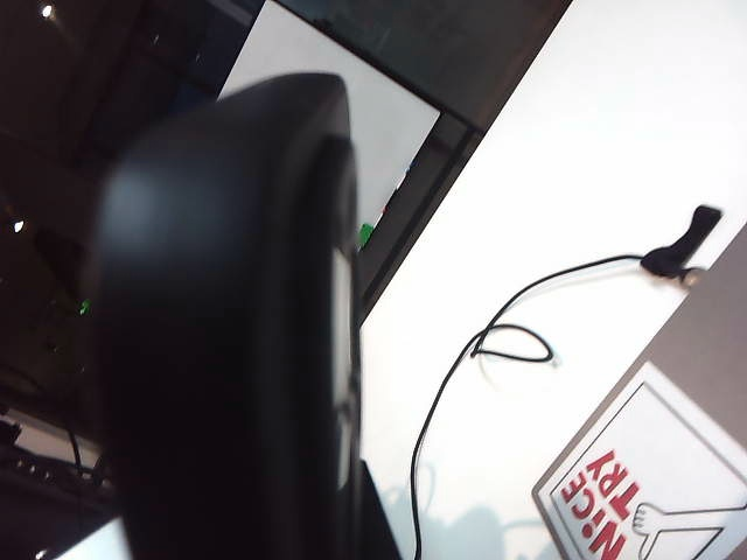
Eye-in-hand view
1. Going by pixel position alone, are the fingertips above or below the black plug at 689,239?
The fingertips appear below the black plug at 689,239 in the frame.
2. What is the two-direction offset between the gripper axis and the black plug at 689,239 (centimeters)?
It's 17.8cm to the right and 5.6cm down.
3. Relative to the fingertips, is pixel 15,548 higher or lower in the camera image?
In the camera image, pixel 15,548 appears lower than the fingertips.
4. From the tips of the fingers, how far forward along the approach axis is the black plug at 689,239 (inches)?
I'd say 8.2in.
